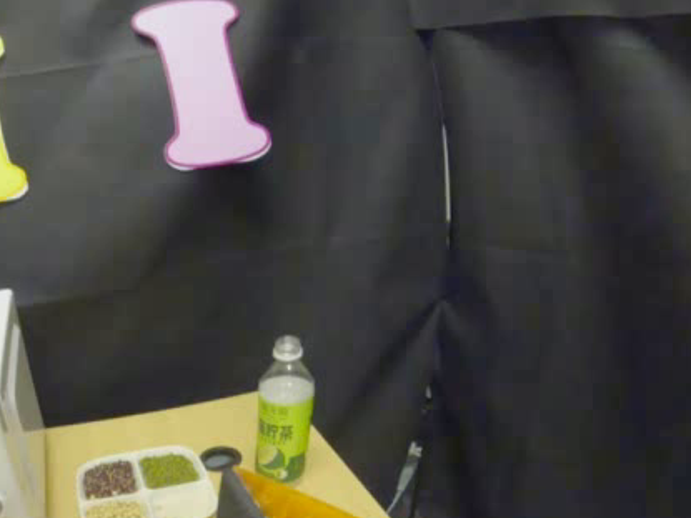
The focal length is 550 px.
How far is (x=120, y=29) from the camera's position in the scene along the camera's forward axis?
2.352 feet

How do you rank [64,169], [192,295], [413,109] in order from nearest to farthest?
[64,169]
[192,295]
[413,109]

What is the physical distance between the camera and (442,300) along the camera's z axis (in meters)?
1.100

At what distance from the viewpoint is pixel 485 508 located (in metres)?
1.013

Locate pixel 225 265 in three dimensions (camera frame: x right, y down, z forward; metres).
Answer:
(-0.199, 0.013, 0.863)

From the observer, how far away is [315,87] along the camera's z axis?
0.886 metres

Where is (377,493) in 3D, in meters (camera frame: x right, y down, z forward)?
(0.139, 0.632, 1.227)

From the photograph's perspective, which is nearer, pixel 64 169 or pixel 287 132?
pixel 64 169

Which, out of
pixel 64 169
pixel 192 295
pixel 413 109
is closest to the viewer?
pixel 64 169

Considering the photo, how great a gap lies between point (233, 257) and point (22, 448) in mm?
525

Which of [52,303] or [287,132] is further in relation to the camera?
[287,132]

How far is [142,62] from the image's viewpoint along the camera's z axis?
738mm

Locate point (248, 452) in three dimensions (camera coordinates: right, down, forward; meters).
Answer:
(-0.110, 0.290, 0.668)

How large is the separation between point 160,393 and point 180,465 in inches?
11.36

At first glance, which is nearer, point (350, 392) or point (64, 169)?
point (64, 169)

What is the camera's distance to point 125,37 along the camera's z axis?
2.371 ft

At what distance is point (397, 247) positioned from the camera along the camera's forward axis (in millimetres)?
1015

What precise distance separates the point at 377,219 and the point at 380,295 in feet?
0.529

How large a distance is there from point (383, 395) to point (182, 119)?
2.390 feet

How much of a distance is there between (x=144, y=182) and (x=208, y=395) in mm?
442

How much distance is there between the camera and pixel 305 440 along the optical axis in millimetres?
579

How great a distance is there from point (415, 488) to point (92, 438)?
2.853 feet

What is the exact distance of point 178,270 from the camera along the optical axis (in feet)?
2.706
